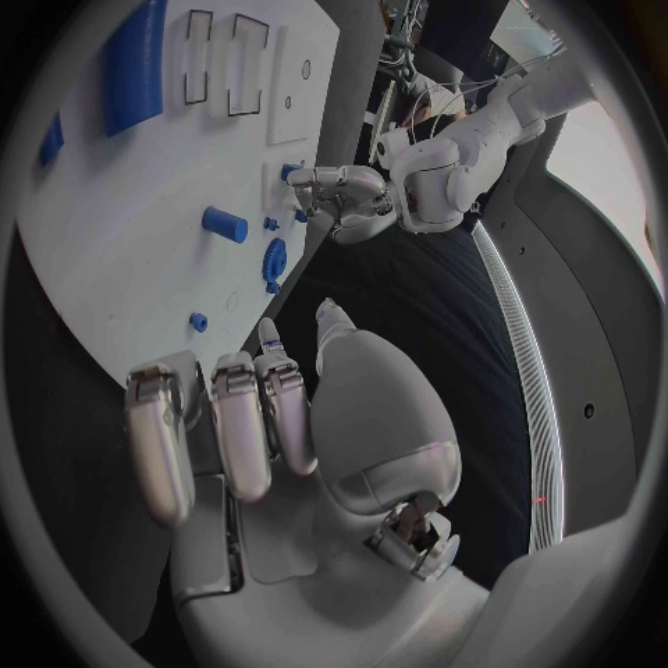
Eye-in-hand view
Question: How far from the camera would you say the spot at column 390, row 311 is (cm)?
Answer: 93.0 centimetres

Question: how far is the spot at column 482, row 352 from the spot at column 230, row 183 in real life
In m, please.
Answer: 1.380 metres

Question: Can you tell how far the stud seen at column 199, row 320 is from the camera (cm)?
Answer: 14.1 centimetres

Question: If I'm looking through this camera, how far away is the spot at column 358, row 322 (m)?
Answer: 0.841 metres

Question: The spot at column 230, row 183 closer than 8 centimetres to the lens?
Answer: No

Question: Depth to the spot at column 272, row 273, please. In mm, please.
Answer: 292 millimetres

